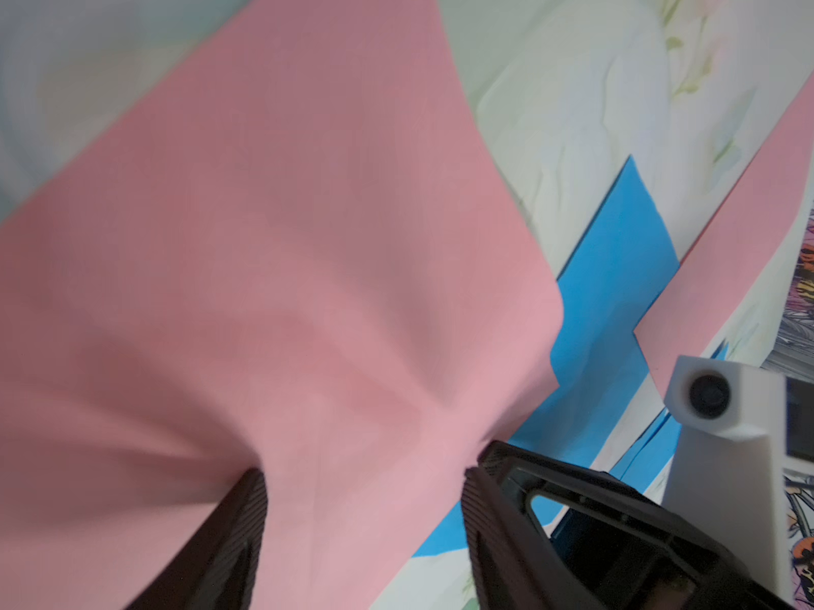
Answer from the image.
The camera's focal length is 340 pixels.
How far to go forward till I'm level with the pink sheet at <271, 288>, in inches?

0.3 in.

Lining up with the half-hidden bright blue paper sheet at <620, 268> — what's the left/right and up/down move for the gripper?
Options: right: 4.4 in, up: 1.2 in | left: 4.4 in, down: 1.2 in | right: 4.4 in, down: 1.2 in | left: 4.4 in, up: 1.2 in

right: 4.4 in, up: 1.2 in

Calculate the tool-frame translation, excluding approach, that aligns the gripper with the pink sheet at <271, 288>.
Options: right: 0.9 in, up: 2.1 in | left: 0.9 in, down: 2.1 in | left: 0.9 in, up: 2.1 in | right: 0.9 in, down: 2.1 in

left: 0.9 in, up: 2.1 in

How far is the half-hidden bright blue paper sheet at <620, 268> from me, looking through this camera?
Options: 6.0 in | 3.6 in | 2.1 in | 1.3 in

6.0 in

